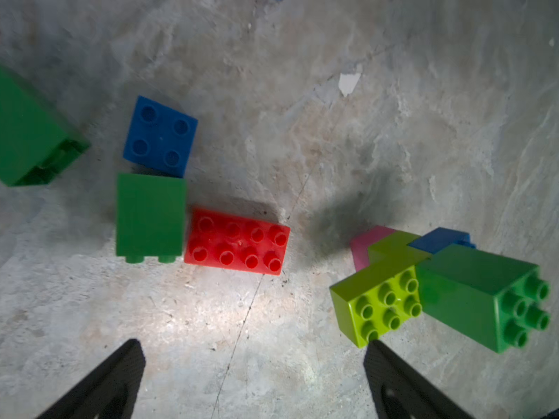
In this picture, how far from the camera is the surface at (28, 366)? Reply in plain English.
The camera is separated from the surface at (28, 366) by 12.0 cm.
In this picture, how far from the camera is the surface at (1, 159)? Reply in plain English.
The camera is separated from the surface at (1, 159) by 8.5 cm.
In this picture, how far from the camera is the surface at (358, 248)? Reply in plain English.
The camera is separated from the surface at (358, 248) by 19.6 cm.
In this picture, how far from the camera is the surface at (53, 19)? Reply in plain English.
The camera is separated from the surface at (53, 19) by 10.9 cm.
